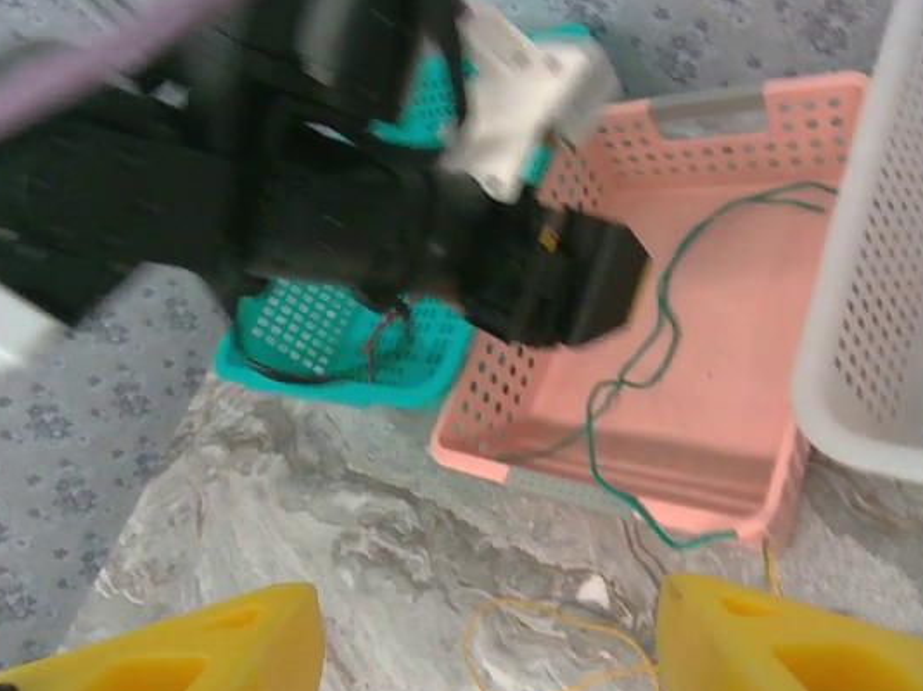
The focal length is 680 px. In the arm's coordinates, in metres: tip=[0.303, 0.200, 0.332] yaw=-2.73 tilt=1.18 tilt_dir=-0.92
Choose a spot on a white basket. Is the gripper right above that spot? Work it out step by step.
White basket: pixel (915, 361)
Spot straight below the gripper: below the picture
Gap right in the picture ≈ 0.108 m
Gap up in the picture ≈ 0.194 m
Picture right, in the arm's axes = (cos(yaw), sin(yaw)) = (cos(-2.73), sin(-2.73)) = (-0.916, -0.400)
Picture up, in the arm's axes = (-sin(yaw), cos(yaw)) = (0.400, -0.916)
Move = gap right × picture right + gap up × picture up = 0.108 × (-0.916, -0.400) + 0.194 × (0.400, -0.916) = (-0.021, -0.221) m
New position = tip + move = (0.303, 0.200) + (-0.021, -0.221) = (0.282, -0.021) m
Length of the move = √((-0.021)² + (-0.221)²) = 0.222 m
Lined up (within 0.02 m)? 0.222 ≥ 0.02, so no
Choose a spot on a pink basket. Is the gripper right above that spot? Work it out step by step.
Pink basket: pixel (707, 448)
Spot straight below the gripper: below the picture
Gap right in the picture ≈ -0.014 m
Gap up in the picture ≈ 0.183 m
Picture right, in the arm's axes = (cos(yaw), sin(yaw)) = (cos(-2.73), sin(-2.73)) = (-0.916, -0.400)
Picture up, in the arm's axes = (-sin(yaw), cos(yaw)) = (0.400, -0.916)
Move = gap right × picture right + gap up × picture up = -0.014 × (-0.916, -0.400) + 0.183 × (0.400, -0.916) = (0.086, -0.162) m
New position = tip + move = (0.303, 0.200) + (0.086, -0.162) = (0.389, 0.038) m
Length of the move = √(0.086² + (-0.162)²) = 0.183 m
Lined up (within 0.02 m)? 0.183 ≥ 0.02, so no
